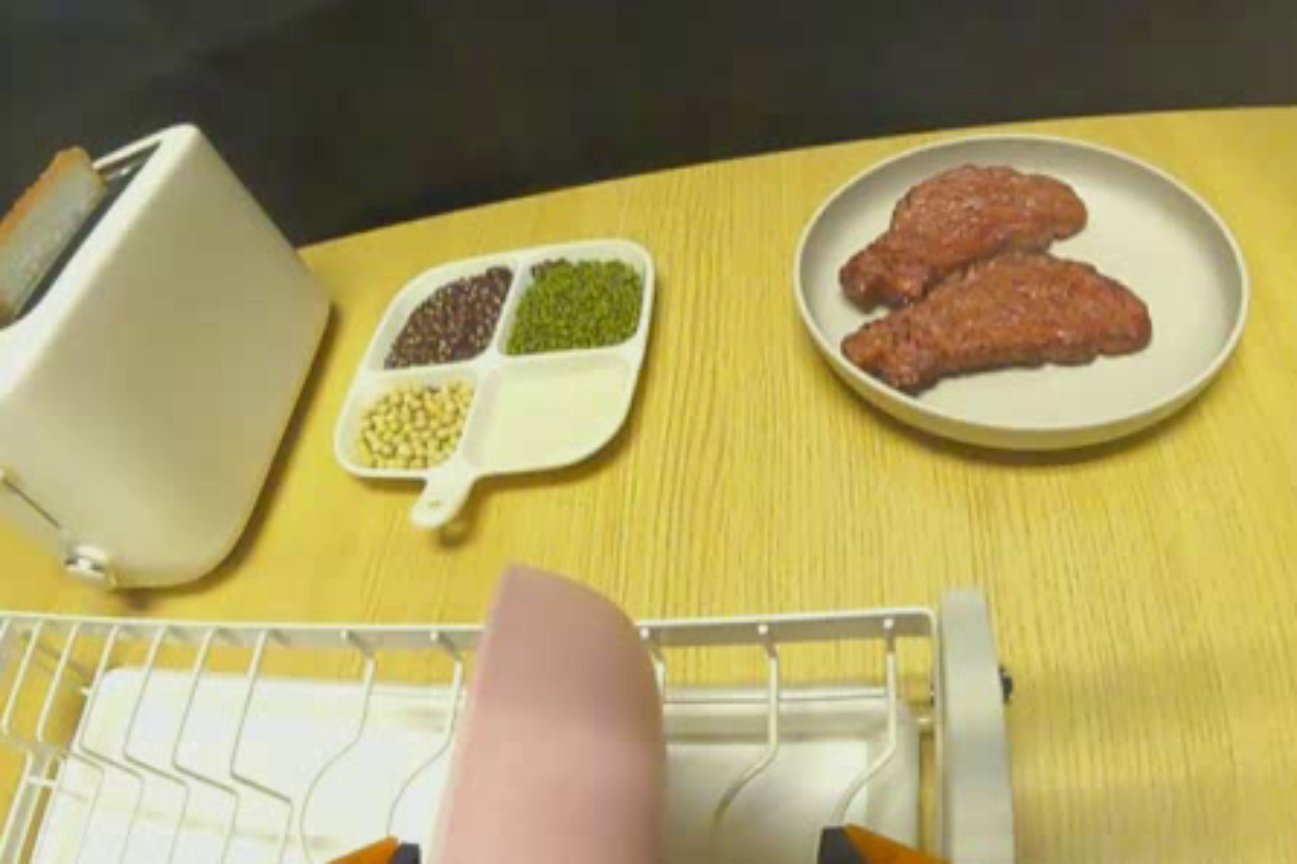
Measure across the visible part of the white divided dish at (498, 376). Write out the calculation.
True span ~ 16.9 cm
Opposite edges: (336, 449), (652, 294)
Apparent span = sqrt((652 - 336)**2 + (449 - 294)**2) = 352 px
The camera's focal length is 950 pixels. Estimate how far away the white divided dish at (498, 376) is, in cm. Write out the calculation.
Depth = focal length * true span / apparent span = 950 * 16.9 / 352 = 45.6 cm
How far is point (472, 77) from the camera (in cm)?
50.7
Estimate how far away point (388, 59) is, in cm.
49.8
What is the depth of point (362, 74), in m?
0.507
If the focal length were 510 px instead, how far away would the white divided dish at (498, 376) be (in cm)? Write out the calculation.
Depth = focal length * true span / apparent span = 510 * 16.9 / 352 = 24.5 cm
